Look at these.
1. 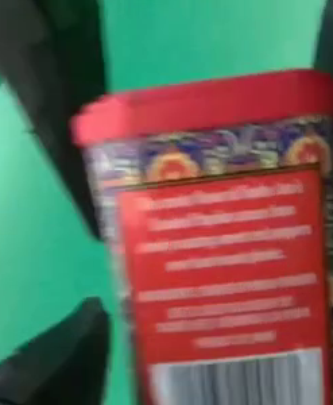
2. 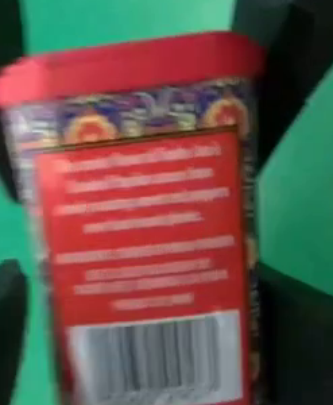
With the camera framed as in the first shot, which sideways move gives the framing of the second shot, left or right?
Right.
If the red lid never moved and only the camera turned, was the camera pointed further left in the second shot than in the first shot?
No.
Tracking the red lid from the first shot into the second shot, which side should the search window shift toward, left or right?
Left.
